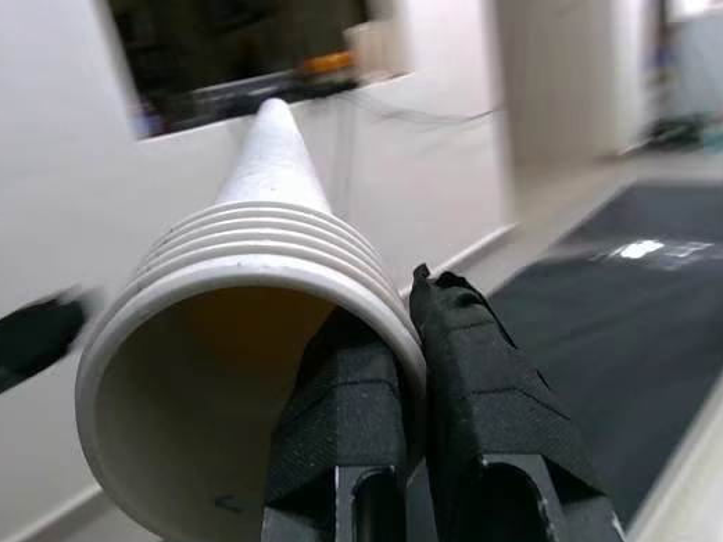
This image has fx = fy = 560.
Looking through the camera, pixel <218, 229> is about 3.1 in away.
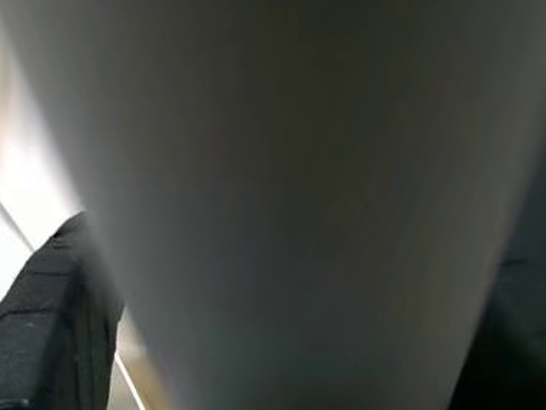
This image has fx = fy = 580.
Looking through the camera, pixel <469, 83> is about 2.0 in away.
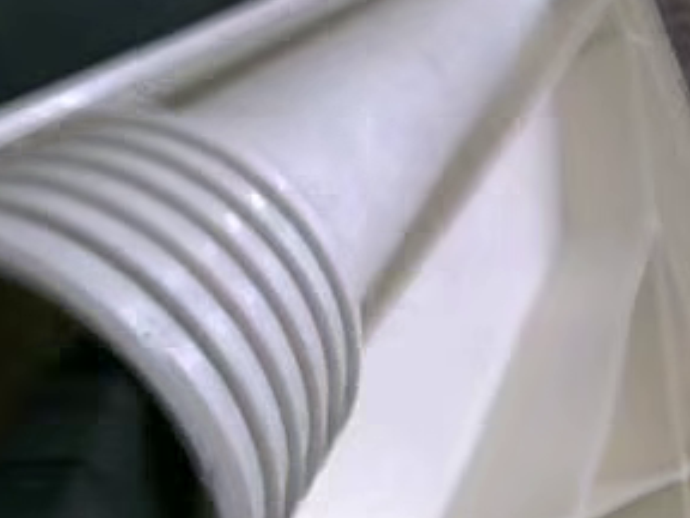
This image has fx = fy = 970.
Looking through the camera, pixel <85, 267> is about 2.9 in away.
